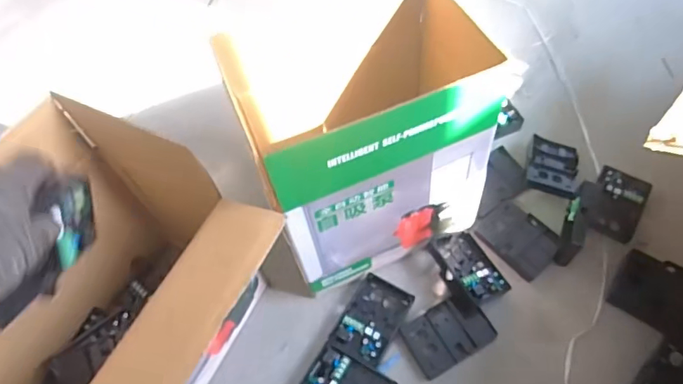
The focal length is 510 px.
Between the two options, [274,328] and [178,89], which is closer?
[274,328]

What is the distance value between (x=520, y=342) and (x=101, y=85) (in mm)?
992

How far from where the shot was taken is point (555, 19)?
1.10 meters

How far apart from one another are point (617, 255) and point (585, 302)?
0.330 feet

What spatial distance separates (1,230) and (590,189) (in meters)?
0.77

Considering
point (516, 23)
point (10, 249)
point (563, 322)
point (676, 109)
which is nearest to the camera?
point (10, 249)

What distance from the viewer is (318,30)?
1.25 meters

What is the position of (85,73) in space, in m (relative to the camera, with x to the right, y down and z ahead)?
(-0.560, -0.262, 1.148)

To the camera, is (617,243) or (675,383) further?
(617,243)

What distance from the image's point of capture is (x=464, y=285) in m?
0.77

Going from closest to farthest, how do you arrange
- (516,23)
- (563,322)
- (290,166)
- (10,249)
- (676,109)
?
(10,249) < (290,166) < (676,109) < (563,322) < (516,23)

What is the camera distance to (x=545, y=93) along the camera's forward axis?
3.229 ft

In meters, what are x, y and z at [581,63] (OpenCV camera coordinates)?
(0.501, -0.268, 1.023)

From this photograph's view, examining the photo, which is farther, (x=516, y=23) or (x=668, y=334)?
(x=516, y=23)

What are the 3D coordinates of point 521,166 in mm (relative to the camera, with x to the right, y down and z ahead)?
(319, -45, 878)

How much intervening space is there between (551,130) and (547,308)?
1.134 feet

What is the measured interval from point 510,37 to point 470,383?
742 mm

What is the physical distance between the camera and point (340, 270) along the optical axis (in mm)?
777

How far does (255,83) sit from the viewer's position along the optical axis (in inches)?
49.19

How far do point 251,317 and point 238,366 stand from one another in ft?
0.25

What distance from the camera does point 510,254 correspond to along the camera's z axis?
809mm

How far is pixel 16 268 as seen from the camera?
1.212 ft

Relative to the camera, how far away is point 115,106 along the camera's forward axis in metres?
1.11
